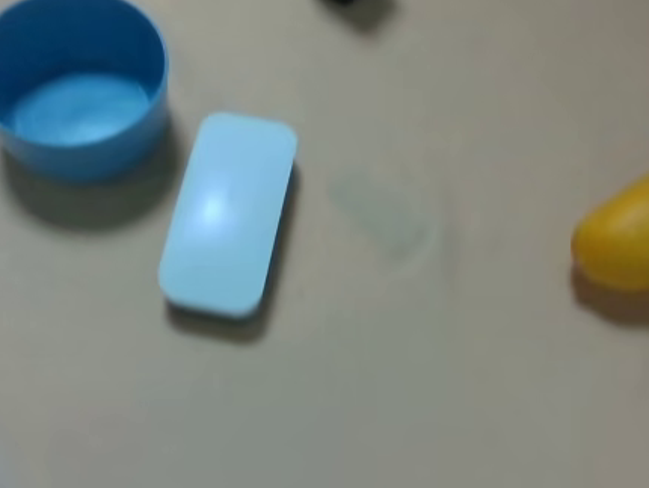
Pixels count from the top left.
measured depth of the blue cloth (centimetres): Not in this picture
bowl (x, y): 71,74
depth of the spot at 269,236 (centimetres): 53
